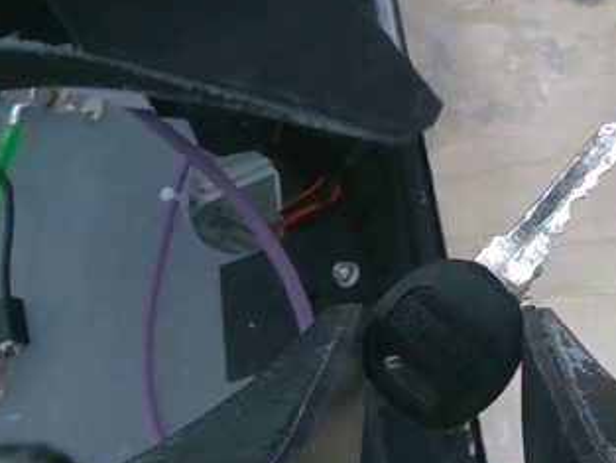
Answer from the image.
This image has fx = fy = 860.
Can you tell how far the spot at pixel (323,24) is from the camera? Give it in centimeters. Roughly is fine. Roughly 18 cm from the viewpoint.
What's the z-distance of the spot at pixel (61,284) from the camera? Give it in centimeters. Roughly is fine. 56 cm from the camera.
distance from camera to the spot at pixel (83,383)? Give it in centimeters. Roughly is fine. It's roughly 52 cm from the lens.
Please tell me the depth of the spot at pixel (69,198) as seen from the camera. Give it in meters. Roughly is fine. About 0.58 m.
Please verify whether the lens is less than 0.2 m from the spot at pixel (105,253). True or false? false
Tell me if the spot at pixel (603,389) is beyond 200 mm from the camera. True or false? false
